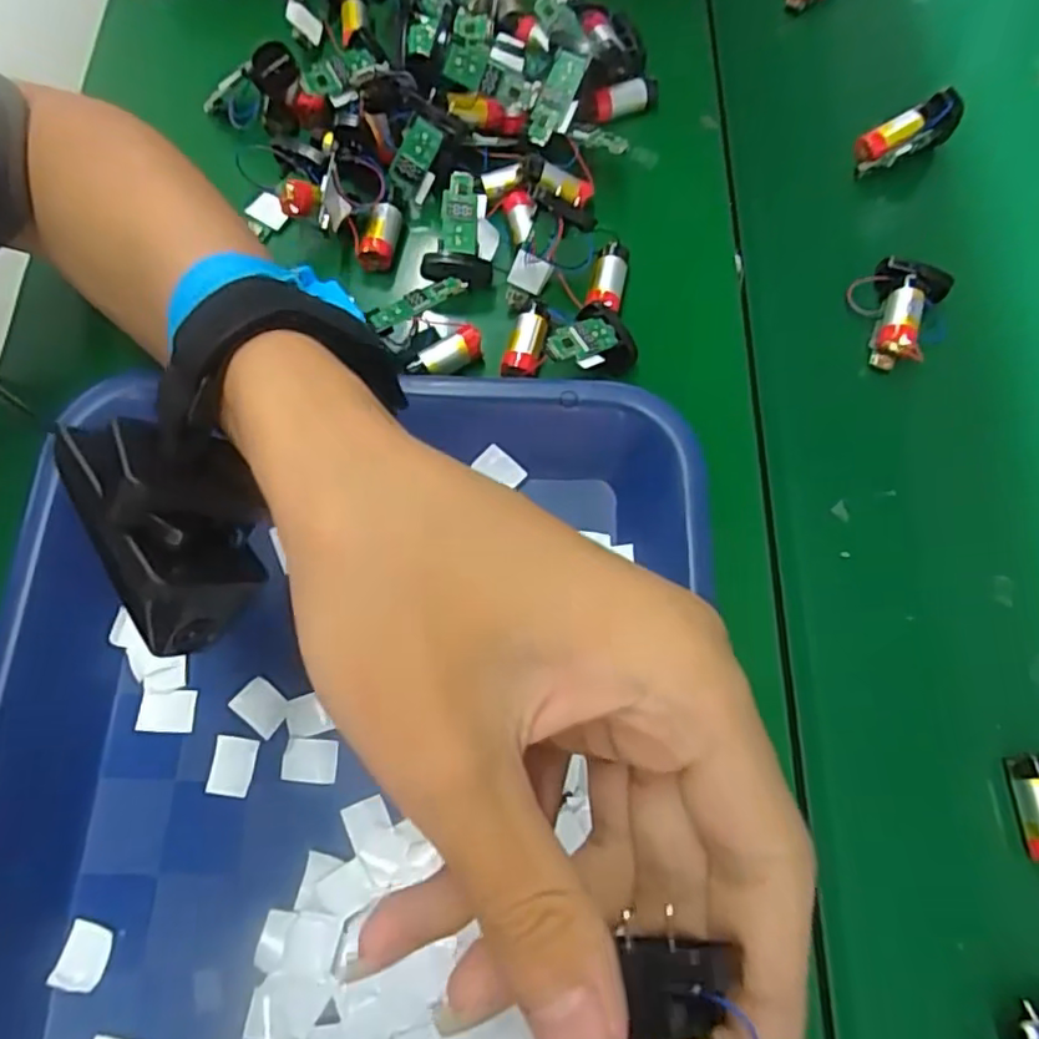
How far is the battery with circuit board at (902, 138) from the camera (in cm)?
36.1
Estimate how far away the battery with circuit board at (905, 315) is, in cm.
33.2
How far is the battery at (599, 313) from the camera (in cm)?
31.6
